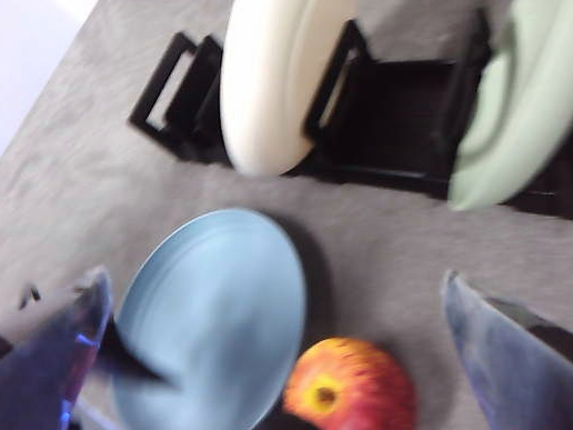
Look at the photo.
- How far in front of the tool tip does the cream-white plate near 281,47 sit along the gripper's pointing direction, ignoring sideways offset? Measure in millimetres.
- 192 mm
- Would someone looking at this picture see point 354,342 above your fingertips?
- No
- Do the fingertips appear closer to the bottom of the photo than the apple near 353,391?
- No
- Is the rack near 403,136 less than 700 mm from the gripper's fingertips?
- Yes
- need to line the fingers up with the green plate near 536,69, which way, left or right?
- Right
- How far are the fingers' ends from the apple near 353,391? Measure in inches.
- 6.5 in
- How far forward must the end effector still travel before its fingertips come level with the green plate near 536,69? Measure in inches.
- 3.3 in
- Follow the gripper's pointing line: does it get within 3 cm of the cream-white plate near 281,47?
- No
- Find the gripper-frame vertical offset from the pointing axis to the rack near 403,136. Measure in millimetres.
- Down 34 mm
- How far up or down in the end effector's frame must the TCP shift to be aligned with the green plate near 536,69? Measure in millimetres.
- Up 45 mm
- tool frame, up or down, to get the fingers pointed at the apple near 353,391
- Down
